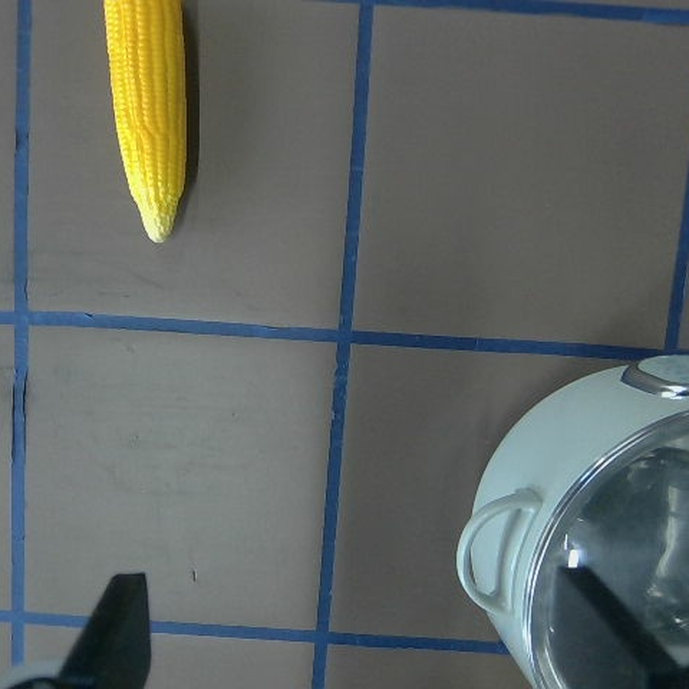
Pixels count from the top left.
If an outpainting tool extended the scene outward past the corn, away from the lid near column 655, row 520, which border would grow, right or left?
Left.
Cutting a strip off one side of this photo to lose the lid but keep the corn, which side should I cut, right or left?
Right.
